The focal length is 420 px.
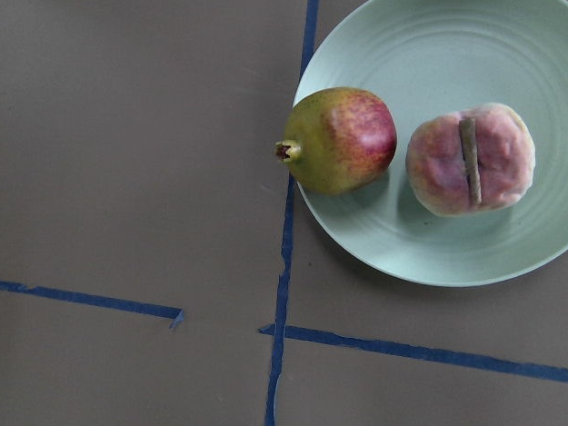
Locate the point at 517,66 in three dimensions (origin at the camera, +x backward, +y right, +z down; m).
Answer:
(-0.309, 0.173, -0.108)

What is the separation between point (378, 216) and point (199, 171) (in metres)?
0.168

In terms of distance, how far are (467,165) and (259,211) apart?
0.177 meters

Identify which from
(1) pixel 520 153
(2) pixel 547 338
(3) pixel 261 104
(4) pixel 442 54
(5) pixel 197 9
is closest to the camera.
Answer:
(1) pixel 520 153

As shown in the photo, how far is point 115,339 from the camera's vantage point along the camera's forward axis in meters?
0.398

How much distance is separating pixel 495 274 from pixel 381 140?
0.398 ft

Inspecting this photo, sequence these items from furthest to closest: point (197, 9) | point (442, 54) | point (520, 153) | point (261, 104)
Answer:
point (197, 9) > point (261, 104) > point (442, 54) > point (520, 153)

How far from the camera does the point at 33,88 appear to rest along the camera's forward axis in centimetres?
45.2

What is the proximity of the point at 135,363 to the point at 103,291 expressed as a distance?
0.249 ft

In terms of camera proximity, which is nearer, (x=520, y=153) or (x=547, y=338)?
(x=520, y=153)

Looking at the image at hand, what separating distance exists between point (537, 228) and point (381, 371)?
0.510ft

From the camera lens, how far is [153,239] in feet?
1.296

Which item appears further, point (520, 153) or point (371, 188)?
point (371, 188)

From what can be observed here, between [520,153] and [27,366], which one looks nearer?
[520,153]

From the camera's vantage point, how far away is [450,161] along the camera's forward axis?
25.8cm

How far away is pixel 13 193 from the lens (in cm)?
44.8

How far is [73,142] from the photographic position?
43.1 centimetres

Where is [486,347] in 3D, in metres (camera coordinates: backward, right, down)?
(-0.309, 0.149, 0.099)

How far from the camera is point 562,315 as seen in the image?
0.297m

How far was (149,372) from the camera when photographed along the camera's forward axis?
1.263 ft

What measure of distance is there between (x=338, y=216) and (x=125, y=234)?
210mm

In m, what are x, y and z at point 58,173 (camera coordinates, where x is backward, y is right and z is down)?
(-0.433, -0.232, -0.040)

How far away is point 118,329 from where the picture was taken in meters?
0.398
